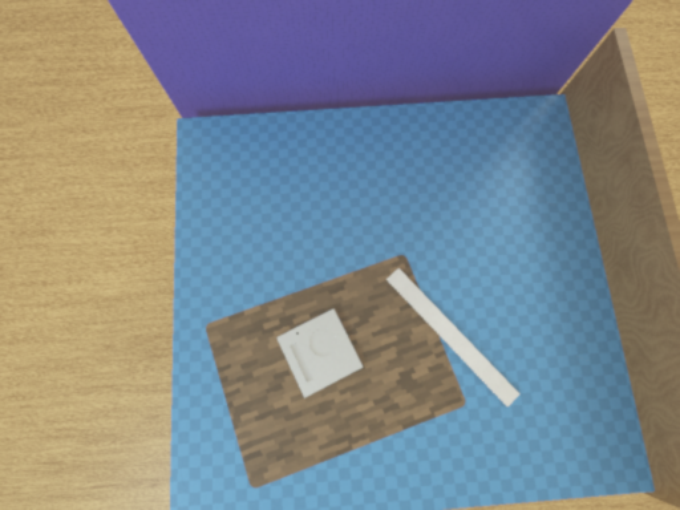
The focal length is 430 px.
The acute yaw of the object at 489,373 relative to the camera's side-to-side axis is 48°.
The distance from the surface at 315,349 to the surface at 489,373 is 29.9 cm.
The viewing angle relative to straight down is 14°.
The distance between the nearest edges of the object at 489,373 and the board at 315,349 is 10.9 cm.
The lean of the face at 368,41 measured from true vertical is 0°.
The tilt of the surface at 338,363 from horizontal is 0°.
